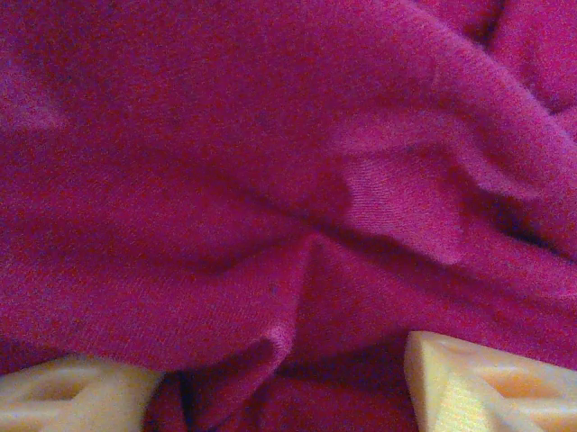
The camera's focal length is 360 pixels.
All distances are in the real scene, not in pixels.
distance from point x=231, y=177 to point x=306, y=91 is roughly 0.024 meters
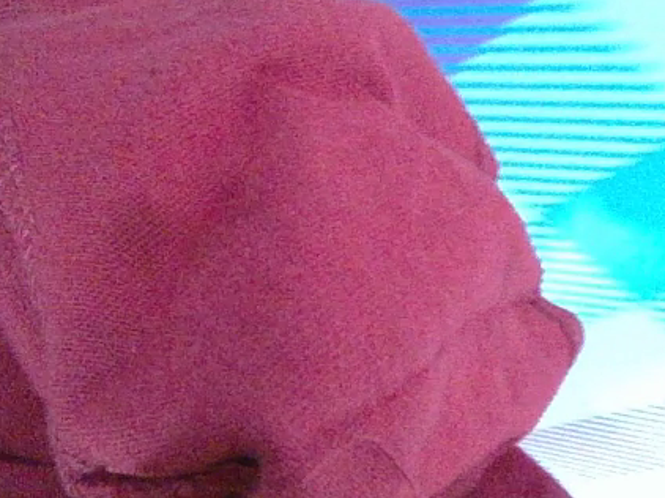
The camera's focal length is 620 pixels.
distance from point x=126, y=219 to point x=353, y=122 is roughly 0.033 meters
